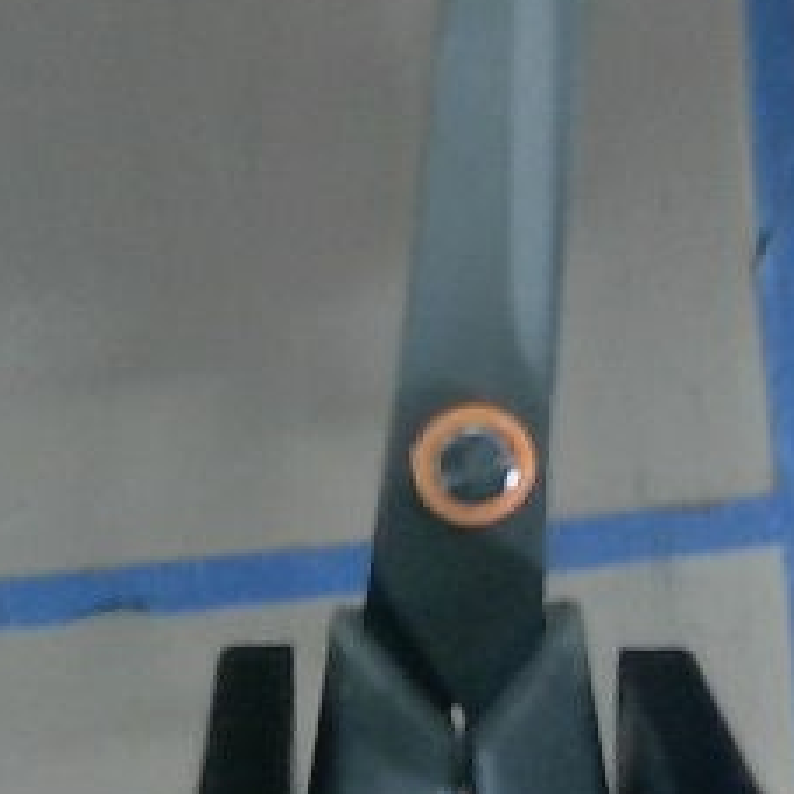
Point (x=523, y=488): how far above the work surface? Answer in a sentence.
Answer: It's 14.4 centimeters up.
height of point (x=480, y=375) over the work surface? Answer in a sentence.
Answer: Its height is 14.1 centimeters.
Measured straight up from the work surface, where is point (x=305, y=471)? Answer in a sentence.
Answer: Its height is 0.0 centimeters.
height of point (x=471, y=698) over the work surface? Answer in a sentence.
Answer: It's 14.9 centimeters up.
